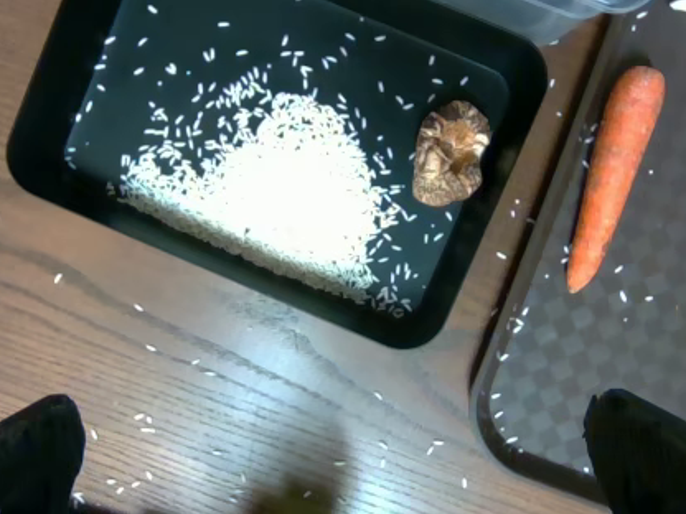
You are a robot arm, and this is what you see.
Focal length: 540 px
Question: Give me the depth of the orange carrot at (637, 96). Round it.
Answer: Around 12 inches

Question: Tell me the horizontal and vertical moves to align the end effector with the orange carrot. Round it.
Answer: Right by 7 inches / up by 0 inches

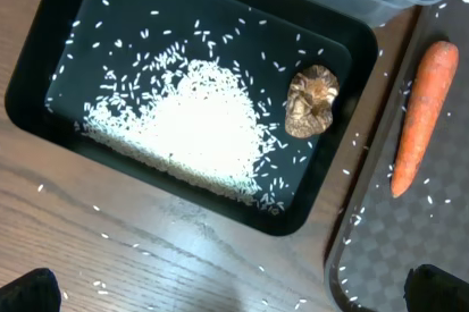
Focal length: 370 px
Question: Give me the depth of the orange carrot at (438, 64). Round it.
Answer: Around 12 inches

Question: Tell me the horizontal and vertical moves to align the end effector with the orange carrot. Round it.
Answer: Right by 7 inches / up by 0 inches

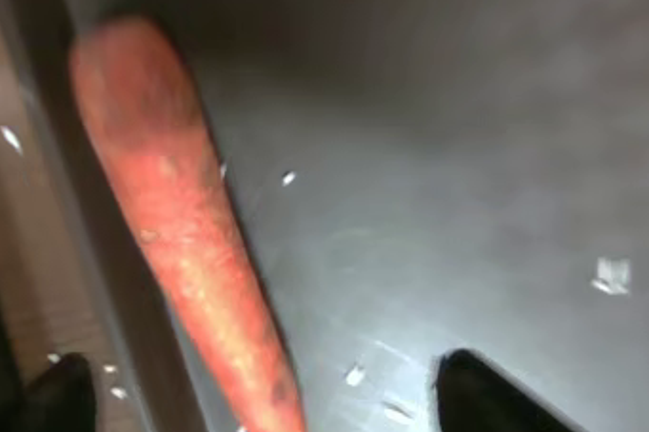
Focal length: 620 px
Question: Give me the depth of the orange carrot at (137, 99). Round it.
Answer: Around 6 inches

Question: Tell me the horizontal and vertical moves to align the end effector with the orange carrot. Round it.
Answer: Left by 1 inch / up by 1 inch

